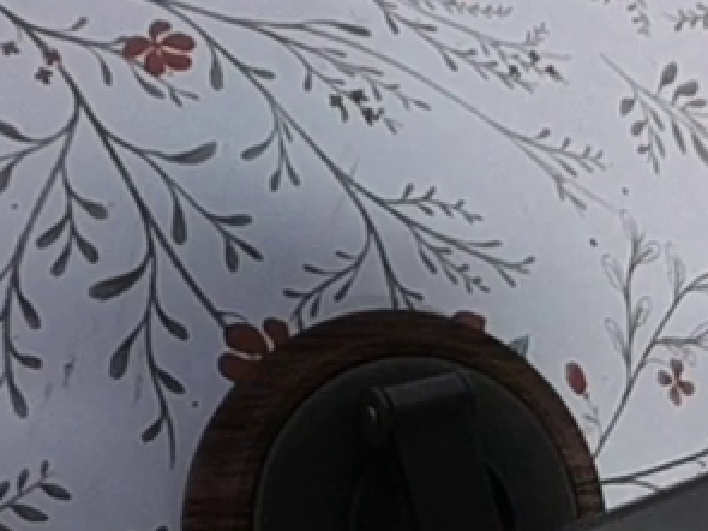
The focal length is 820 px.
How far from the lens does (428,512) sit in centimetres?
13.9

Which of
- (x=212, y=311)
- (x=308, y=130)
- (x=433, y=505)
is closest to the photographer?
(x=433, y=505)

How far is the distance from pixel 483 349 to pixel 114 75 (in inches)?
4.01

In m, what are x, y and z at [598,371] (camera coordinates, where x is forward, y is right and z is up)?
(0.194, 0.060, -0.026)

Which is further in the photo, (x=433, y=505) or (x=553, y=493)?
(x=553, y=493)

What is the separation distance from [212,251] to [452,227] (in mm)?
58

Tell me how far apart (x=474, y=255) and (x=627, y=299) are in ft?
0.15

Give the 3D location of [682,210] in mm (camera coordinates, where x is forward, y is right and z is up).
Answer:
(225, 95, 17)

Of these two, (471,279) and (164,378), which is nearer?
(164,378)

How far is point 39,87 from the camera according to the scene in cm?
16.7

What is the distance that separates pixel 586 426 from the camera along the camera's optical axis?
187 millimetres

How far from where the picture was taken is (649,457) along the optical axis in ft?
0.62

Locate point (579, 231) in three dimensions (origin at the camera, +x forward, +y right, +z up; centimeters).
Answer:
(20.7, 5.8, 0.9)

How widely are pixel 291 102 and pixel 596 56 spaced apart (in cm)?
10.2

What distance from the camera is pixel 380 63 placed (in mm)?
203

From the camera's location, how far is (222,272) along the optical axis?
0.552 feet

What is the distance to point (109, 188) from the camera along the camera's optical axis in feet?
0.54

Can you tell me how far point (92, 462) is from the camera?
0.14 m

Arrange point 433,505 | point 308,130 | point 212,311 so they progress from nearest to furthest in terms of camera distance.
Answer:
point 433,505 < point 212,311 < point 308,130

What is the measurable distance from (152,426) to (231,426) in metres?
0.02

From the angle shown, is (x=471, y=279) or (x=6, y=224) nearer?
(x=6, y=224)

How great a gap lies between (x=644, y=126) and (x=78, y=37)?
16.0 cm

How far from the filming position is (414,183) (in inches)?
7.61
